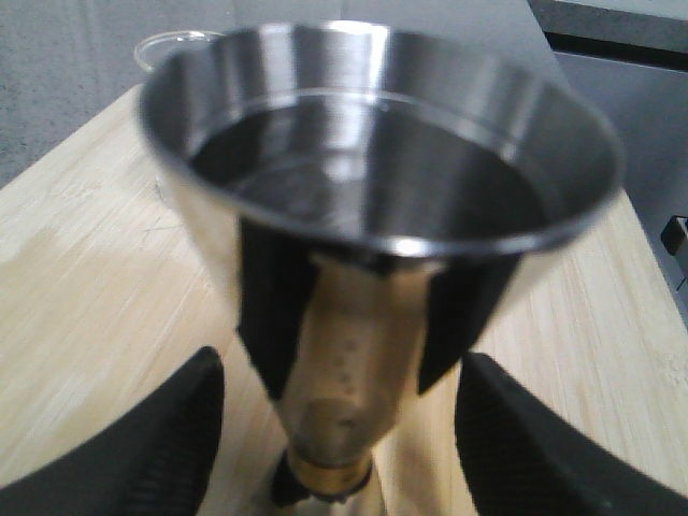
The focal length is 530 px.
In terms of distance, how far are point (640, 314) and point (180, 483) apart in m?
0.183

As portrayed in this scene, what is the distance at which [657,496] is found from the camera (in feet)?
0.217

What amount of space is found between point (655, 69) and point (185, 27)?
62.3cm

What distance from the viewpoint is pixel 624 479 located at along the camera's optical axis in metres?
0.070

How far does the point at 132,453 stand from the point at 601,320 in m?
0.178

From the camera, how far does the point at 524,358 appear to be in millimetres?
183

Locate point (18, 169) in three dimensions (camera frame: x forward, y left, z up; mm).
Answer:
(269, 164, 34)

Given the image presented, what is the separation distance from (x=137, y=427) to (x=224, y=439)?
0.238ft

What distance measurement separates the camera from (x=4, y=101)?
32.0 centimetres

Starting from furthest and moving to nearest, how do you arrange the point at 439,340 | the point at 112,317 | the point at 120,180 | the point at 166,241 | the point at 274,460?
1. the point at 120,180
2. the point at 166,241
3. the point at 112,317
4. the point at 274,460
5. the point at 439,340

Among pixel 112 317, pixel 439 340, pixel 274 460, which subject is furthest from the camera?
pixel 112 317

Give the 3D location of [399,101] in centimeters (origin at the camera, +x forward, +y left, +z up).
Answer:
(8.6, -0.9, 2.2)

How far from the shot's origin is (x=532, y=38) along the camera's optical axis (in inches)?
21.75

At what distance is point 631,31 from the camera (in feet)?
2.313

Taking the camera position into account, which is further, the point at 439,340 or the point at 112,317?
the point at 112,317

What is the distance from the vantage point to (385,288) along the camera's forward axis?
5.6cm

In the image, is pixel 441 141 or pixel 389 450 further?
pixel 389 450

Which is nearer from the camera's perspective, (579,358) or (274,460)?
(274,460)

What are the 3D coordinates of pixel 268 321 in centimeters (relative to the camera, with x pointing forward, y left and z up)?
(6.3, 0.9, -1.0)

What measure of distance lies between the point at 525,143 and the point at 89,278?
165 millimetres

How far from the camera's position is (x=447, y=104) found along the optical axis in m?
0.085

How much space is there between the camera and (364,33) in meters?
0.079

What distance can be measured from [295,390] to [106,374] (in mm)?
110
